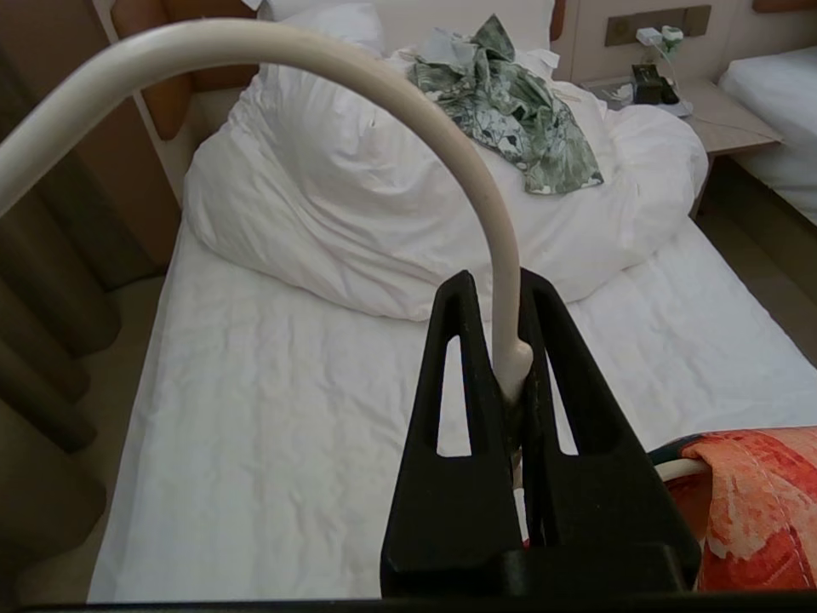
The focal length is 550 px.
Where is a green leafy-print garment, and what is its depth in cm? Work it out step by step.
Pixel: (513, 111)
Opposite edges: (443, 36), (568, 193)
Size in the image = sqrt((568 - 443)^2 + (193 - 36)^2) = 201 px
Actual size: about 36.4 cm
Distance = focal length * actual size / size in the image = 550 * 36.4 / 201 = 99.6 cm
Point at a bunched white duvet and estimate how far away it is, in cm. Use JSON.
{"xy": [378, 213], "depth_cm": 99.9}
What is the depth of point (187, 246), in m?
1.286
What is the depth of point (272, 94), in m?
1.052
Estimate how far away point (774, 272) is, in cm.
198.0
